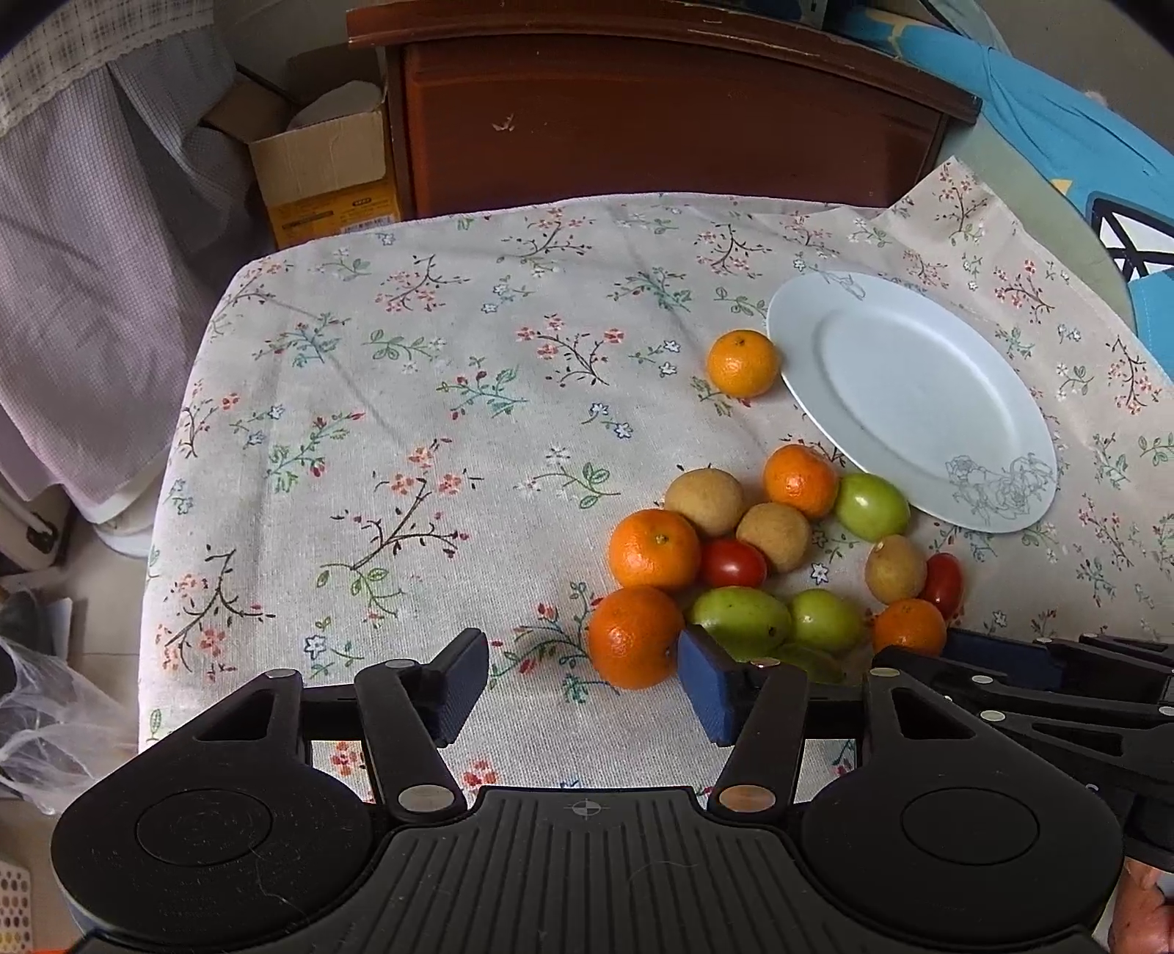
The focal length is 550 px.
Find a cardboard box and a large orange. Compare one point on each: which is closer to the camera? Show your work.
Cardboard box: pixel (323, 177), depth ≈ 37.9 cm
Large orange: pixel (633, 630), depth ≈ 16.3 cm
Depths: 16.3 < 37.9
Closer to the camera: large orange
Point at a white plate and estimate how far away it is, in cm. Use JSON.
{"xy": [902, 385], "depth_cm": 27.4}
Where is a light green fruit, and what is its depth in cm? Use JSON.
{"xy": [743, 621], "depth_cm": 17.0}
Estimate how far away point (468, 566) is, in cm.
19.9
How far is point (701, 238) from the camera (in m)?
0.332
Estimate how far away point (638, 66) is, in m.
0.270
